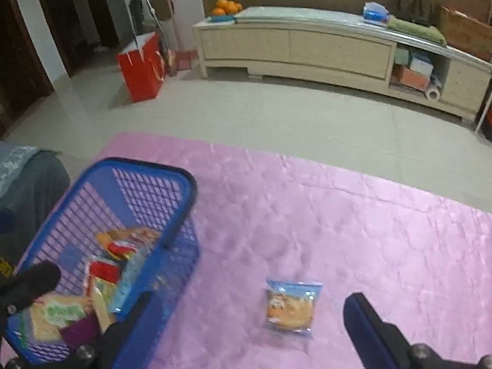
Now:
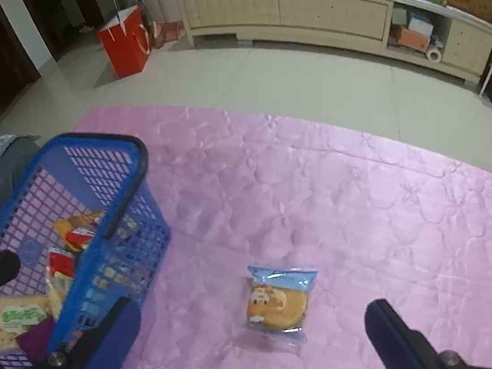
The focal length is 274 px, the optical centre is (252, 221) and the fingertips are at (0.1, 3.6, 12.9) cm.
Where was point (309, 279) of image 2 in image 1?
[315, 291]
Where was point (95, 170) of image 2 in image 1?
[139, 192]
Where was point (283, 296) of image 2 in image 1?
[295, 303]
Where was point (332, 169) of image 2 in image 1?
[336, 204]
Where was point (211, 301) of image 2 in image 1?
[235, 308]
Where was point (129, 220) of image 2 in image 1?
[176, 237]
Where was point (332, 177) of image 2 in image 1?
[336, 211]
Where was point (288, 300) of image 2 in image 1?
[299, 306]
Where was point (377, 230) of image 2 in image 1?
[371, 254]
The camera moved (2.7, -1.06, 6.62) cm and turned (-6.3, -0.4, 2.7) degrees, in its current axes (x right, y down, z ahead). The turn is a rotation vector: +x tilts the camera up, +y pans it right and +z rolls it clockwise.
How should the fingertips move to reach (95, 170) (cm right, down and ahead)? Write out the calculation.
In image 1: (139, 192)
Lens distortion: too large to triangulate
Depth by eye ≈ 27.1 cm
Right of the camera ≈ -17.9 cm
Down from the camera ≈ -5.8 cm
Offset = (right, down, depth) - fingertips = (-17.9, -5.8, 27.1) - (0.1, 3.6, 12.9) = (-18.0, -9.4, 14.2) cm
Would closing now pinch that exact spot? no
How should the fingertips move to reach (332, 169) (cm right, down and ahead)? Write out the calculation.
In image 1: (336, 204)
Lens distortion: small
Without the rotation = (336, 204) rotated by (6.3, 0.4, -2.7) degrees = (338, 169)
Shift in x = 338 - 332 = 6 px, too small to triangulate
Depth by eye ≈ 33.0 cm
Right of the camera ≈ 10.1 cm
Down from the camera ≈ -6.6 cm
Offset = (right, down, depth) - fingertips = (10.1, -6.6, 33.0) - (0.1, 3.6, 12.9) = (10.0, -10.2, 20.1) cm
Would closing now pinch that exact spot? no
